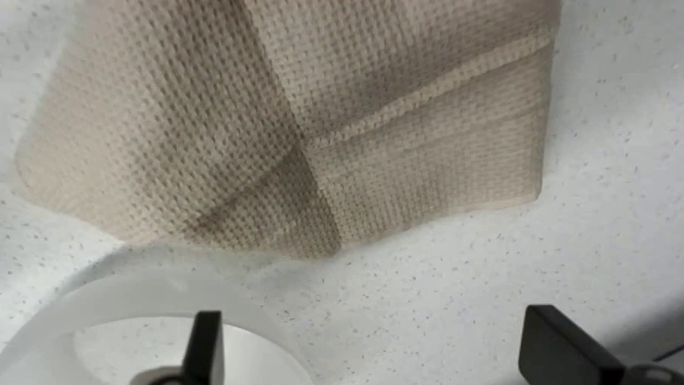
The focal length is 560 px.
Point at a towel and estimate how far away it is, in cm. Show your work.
Location: (294, 129)
Edges: (26, 129), (546, 129)
Span in pixels = 546 − 26 = 520 px
Physical span ≈ 29.8 cm
Depth = focal length × physical span / span in pixels = 560 × 29.8 / 520 = 32.1 cm
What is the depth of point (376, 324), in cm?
42.8
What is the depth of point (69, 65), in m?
0.271
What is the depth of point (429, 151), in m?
0.333
